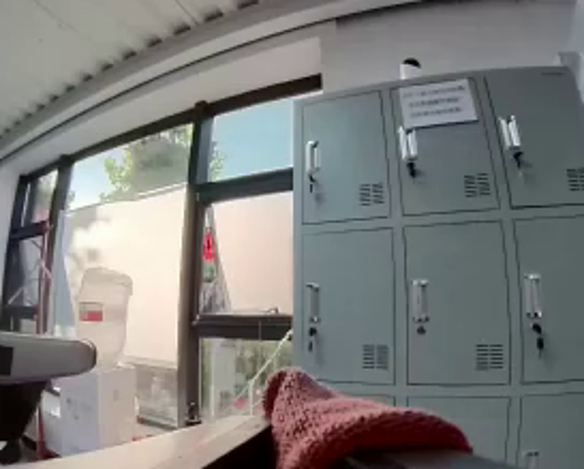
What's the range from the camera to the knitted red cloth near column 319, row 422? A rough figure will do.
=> 9 cm
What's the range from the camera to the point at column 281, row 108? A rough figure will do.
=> 210 cm
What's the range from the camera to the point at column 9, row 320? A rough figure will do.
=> 277 cm
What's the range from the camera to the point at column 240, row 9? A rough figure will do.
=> 179 cm
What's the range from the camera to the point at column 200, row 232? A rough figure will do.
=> 204 cm
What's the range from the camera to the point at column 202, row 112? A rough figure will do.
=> 223 cm
